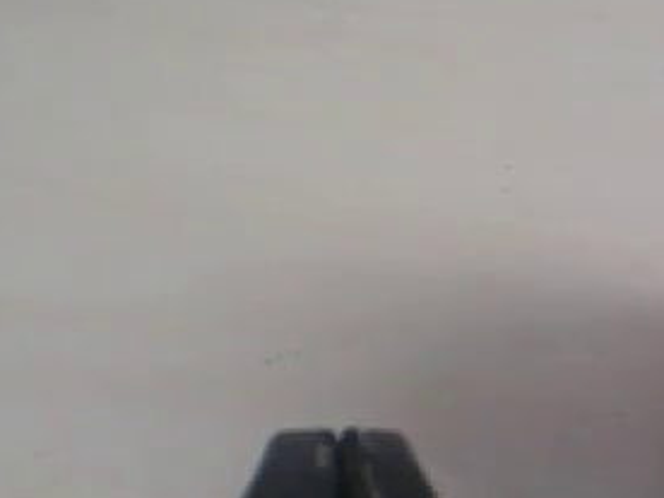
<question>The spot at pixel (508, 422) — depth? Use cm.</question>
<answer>37.0</answer>
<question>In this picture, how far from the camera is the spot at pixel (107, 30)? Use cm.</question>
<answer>54.1</answer>
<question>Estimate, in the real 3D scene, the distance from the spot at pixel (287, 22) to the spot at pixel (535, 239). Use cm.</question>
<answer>18.7</answer>
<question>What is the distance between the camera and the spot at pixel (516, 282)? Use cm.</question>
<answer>42.5</answer>
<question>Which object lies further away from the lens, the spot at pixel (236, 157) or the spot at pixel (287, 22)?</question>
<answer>spot at pixel (287, 22)</answer>
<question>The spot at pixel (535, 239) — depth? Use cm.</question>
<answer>44.7</answer>
